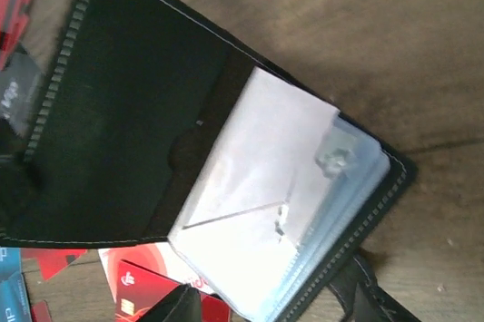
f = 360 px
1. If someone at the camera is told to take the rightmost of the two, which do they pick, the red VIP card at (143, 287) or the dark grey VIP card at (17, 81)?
The red VIP card.
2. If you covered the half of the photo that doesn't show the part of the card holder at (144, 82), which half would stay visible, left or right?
Left.
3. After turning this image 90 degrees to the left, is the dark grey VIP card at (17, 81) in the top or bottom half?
Bottom.
